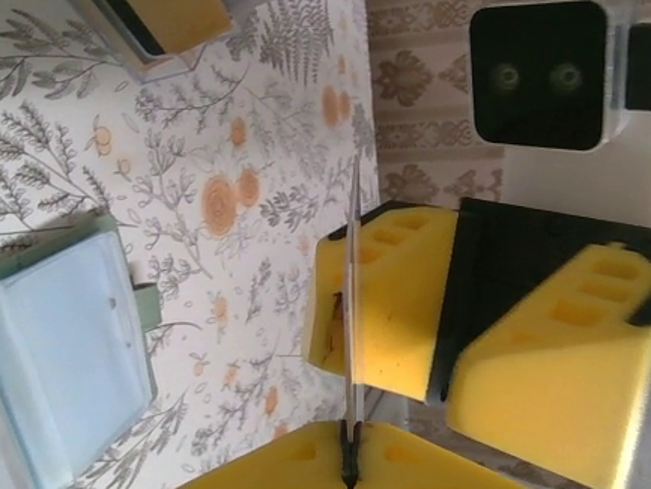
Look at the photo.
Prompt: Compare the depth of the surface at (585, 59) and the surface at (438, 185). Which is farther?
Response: The surface at (438, 185) is further.

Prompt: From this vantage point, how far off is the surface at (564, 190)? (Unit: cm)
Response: Approximately 17.6 cm.

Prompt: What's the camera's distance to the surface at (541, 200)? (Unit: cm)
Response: The surface at (541, 200) sits about 18.2 cm away.

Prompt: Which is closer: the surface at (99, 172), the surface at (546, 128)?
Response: The surface at (546, 128) is the nearer one.

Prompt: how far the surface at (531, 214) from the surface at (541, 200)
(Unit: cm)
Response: About 1.4 cm.

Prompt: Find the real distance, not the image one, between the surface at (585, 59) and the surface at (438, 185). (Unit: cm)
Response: Estimated: 59.2 cm.

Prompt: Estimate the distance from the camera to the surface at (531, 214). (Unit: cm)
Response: 17.1 cm from the camera.

